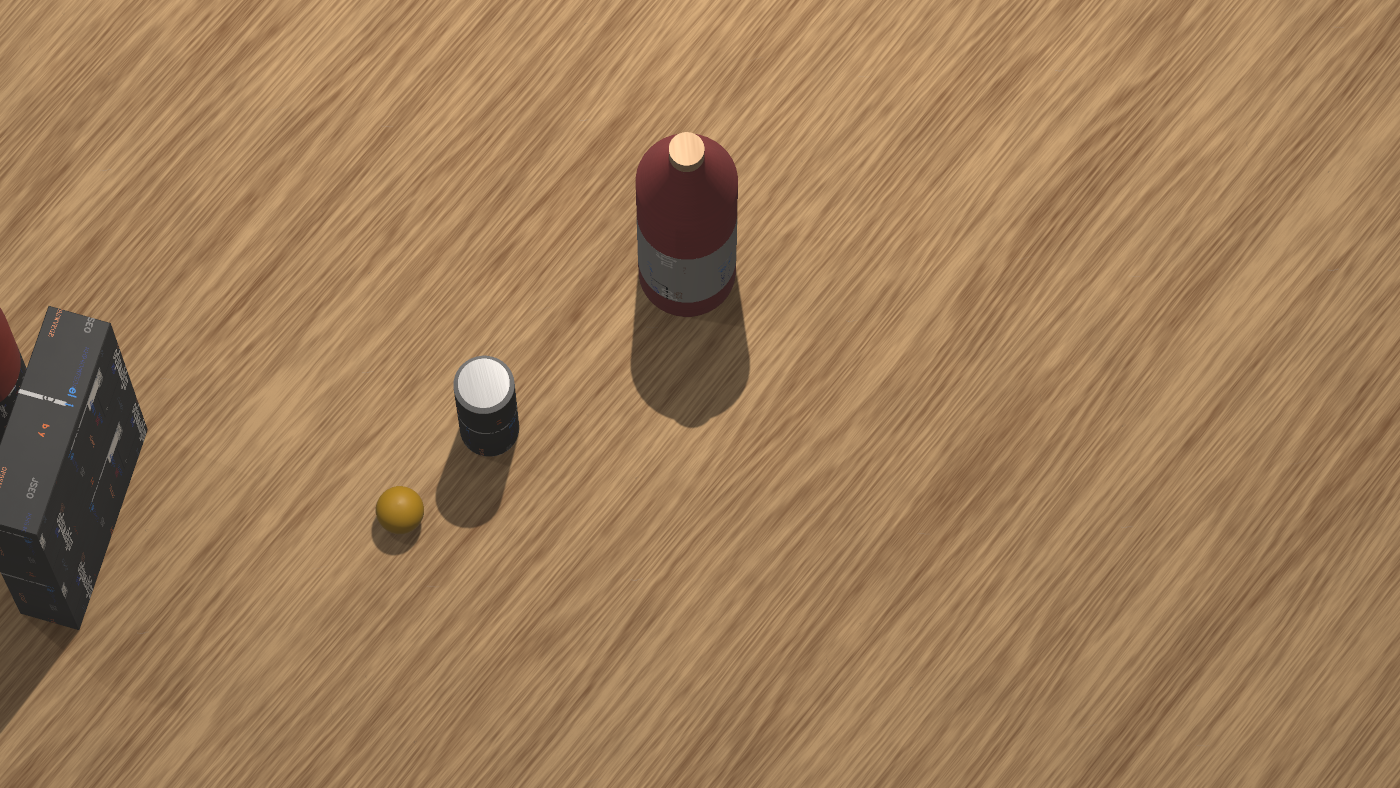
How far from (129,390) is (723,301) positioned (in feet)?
1.794

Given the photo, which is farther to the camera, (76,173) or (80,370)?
(76,173)

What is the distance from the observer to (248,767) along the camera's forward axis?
171.89 inches

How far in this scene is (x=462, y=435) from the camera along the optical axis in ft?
14.545

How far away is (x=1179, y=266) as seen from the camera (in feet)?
14.792

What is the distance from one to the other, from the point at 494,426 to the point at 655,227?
234 millimetres

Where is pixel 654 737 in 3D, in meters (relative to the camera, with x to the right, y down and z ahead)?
(-0.040, 0.300, 4.375)

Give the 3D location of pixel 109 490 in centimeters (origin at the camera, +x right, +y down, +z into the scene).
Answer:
(-51.5, 8.4, 436.4)

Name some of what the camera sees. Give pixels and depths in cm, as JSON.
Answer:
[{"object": "box", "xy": [66, 466], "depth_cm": 415.9}, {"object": "bottle", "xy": [686, 224], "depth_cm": 426.8}]

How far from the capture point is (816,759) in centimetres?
436.9

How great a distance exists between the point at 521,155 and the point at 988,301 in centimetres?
44.4

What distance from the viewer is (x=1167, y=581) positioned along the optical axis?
14.497ft

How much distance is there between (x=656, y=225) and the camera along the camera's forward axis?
4.288 metres

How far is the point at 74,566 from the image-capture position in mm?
4305

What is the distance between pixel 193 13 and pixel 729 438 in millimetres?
637

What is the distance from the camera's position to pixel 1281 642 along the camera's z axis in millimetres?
4402
